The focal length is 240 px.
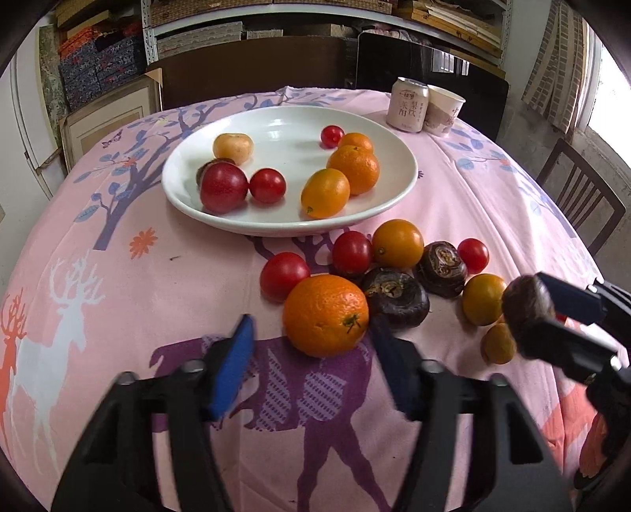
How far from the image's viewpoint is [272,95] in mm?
402

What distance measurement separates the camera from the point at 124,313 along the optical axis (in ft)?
0.454

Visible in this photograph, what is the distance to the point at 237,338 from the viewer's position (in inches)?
3.65

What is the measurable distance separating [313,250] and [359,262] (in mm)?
41

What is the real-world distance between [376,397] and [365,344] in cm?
3.4

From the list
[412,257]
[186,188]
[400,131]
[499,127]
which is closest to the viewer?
[412,257]

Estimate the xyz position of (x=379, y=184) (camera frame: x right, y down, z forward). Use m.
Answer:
(0.066, -0.073, 0.222)

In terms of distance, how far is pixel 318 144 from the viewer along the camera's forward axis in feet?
0.908

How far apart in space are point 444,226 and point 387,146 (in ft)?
0.378

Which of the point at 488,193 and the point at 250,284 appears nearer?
the point at 250,284

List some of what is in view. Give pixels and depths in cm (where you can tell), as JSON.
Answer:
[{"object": "drink can", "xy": [406, 104], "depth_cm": 30.7}, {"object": "paper cup", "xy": [444, 110], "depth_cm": 30.5}, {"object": "chair", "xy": [580, 205]}, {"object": "white plate", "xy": [398, 189]}]

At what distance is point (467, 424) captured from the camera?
0.102 m

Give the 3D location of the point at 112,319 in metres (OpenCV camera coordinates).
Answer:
(-0.151, 0.045, 0.134)

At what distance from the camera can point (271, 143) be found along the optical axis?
0.274 m

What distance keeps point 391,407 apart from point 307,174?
0.703ft

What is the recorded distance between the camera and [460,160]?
0.968 feet

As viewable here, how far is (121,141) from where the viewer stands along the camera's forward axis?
0.326 meters

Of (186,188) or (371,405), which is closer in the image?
(371,405)
